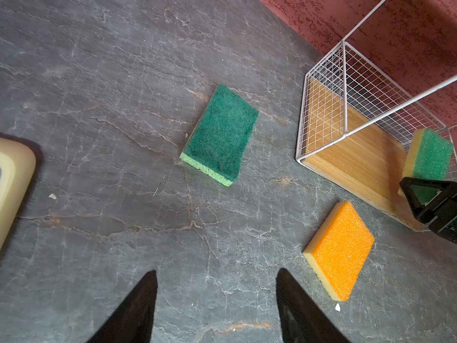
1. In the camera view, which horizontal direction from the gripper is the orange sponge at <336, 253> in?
right
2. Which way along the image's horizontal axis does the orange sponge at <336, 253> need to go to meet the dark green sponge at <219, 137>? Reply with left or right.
left
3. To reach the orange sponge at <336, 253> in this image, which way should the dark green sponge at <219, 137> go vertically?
down
